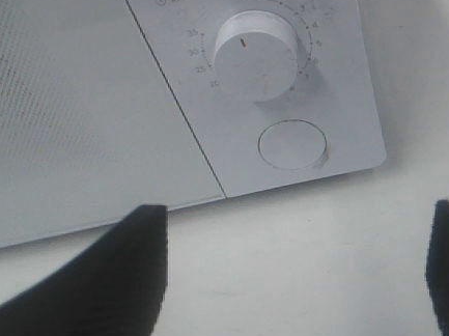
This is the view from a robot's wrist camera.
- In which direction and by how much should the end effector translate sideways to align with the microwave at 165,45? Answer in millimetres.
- Left 57 mm.
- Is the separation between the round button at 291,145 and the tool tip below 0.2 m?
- Yes.
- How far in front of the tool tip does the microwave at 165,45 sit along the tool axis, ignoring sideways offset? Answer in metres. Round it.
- 0.13 m.
